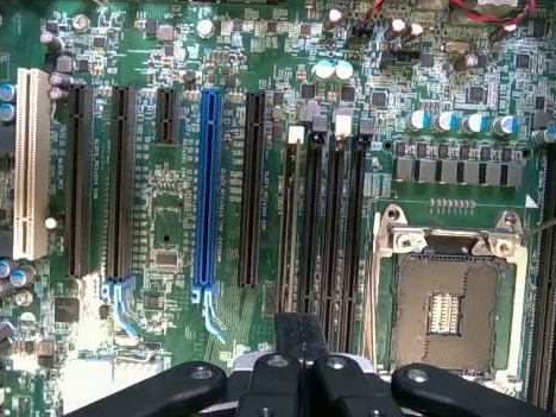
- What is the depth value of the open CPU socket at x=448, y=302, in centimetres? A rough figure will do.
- It's about 23 cm away.
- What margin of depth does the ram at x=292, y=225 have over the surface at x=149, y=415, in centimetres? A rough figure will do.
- Roughly 13 cm farther from the camera.
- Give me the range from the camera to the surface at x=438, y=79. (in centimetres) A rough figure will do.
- Close to 22 cm.
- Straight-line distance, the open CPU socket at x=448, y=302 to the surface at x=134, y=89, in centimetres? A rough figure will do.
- roughly 18 cm
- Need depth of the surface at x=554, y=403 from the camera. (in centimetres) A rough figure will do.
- Approximately 23 cm.
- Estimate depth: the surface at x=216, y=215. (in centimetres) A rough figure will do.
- The depth is 22 cm.
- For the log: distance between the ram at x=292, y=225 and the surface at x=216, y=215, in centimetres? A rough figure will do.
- Roughly 4 cm.
